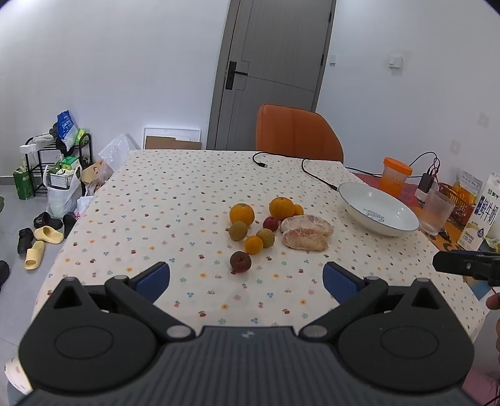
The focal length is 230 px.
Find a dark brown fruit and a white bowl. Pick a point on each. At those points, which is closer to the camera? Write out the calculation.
Dark brown fruit: at (240, 261), depth ≈ 27.3 cm
White bowl: at (379, 212), depth ≈ 50.4 cm
Compare the depths: 27.3 < 50.4
Closer to the camera: dark brown fruit
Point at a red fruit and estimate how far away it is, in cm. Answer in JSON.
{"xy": [271, 223], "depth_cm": 36.6}
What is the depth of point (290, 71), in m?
1.684
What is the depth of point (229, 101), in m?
1.720
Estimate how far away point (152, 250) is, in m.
0.285
